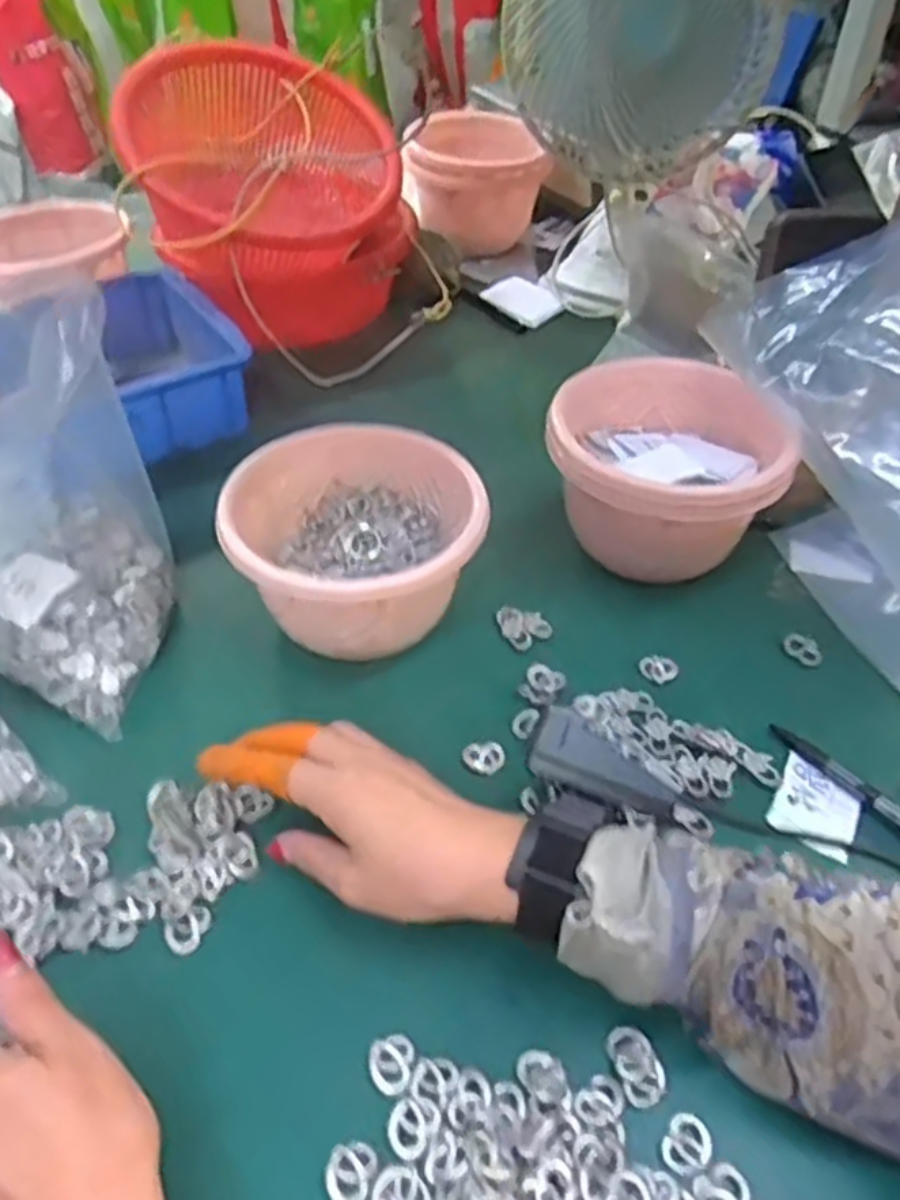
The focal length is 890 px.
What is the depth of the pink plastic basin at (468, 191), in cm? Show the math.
Endpoints: (403, 167), (552, 167)
Physical span ≈ 15.6 cm
Apparent span = 552 - 403 = 149 px
Distance from the camera = focal length * physical span / apparent span = 890 * 15.6 / 149 = 93.2 cm
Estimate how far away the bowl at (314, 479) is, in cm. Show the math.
Endpoints: (214, 528), (488, 528)
Physical span ≈ 16.7 cm
Apparent span = 488 - 214 = 274 px
Distance from the camera = focal length * physical span / apparent span = 890 * 16.7 / 274 = 54.2 cm
